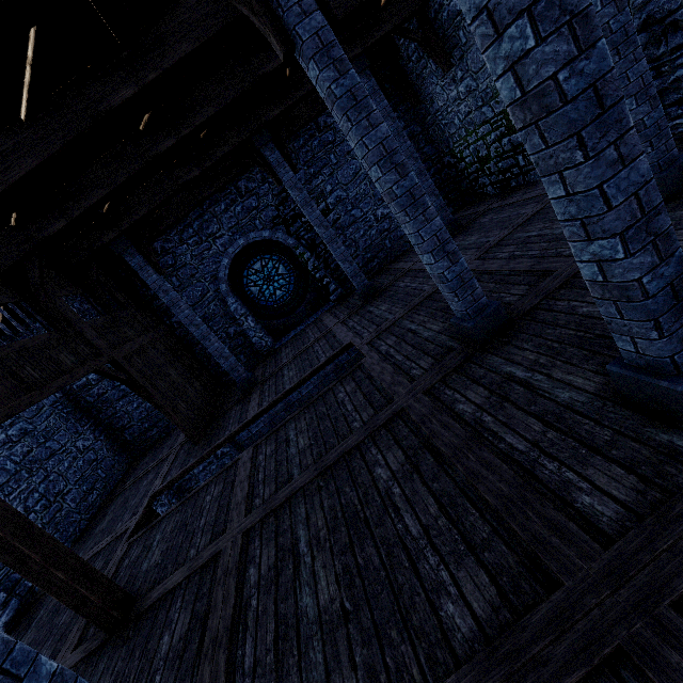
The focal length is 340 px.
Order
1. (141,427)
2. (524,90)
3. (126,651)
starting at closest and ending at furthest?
(524,90) < (126,651) < (141,427)

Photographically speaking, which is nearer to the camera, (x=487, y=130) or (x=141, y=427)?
(x=487, y=130)

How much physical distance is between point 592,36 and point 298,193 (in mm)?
8658

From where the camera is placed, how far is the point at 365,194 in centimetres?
1257

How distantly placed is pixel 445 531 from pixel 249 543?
2.68 metres

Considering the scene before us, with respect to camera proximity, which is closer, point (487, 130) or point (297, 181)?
point (297, 181)

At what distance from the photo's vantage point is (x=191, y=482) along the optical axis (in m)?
13.7

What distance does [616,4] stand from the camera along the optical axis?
4.05 metres

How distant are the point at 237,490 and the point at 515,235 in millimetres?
7328

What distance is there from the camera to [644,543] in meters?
1.94

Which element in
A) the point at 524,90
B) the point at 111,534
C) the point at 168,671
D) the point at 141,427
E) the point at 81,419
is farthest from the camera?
the point at 141,427

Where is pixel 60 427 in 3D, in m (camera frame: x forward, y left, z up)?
(10.89, 8.97, -2.74)

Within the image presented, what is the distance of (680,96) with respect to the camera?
568 centimetres

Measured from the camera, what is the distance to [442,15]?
8.95 m

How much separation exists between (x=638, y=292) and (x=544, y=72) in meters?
1.35

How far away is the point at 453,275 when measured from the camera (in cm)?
438

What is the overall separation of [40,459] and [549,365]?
12645mm

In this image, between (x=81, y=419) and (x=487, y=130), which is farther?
(x=81, y=419)

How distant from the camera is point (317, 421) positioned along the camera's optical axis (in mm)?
5914

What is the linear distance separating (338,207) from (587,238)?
11.4 m

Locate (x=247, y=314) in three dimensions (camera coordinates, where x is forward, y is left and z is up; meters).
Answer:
(12.54, 3.47, 1.00)

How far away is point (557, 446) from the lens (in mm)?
2779

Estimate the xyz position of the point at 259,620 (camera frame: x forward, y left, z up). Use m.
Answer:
(3.21, 0.77, -2.62)
